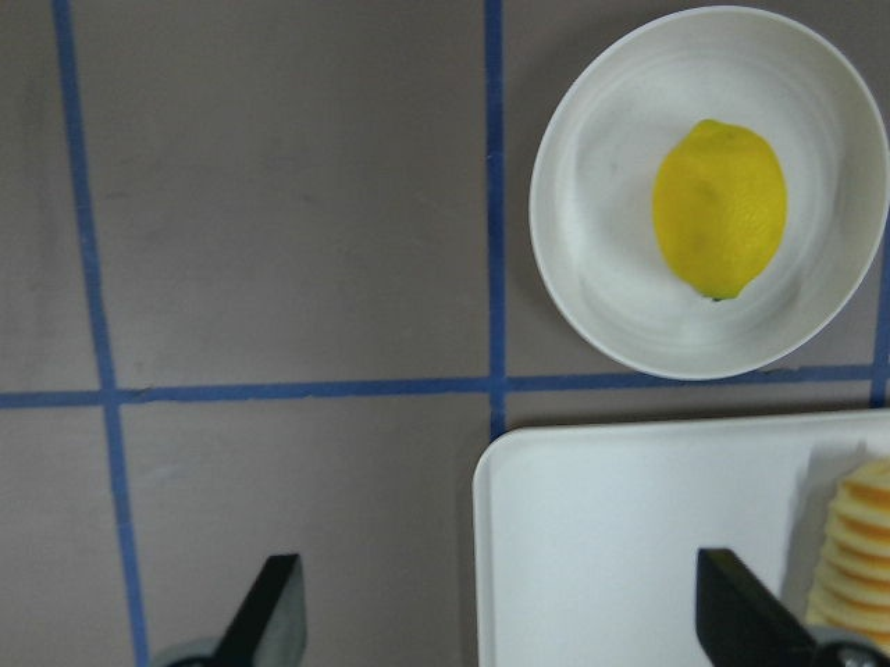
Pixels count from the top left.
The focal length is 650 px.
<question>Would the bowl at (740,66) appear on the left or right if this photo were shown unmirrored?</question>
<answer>Right</answer>
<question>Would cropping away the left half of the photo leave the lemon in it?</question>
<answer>Yes</answer>
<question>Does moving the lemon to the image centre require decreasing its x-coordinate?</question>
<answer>Yes</answer>
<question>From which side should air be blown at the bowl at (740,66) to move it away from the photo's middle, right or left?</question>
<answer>Left</answer>
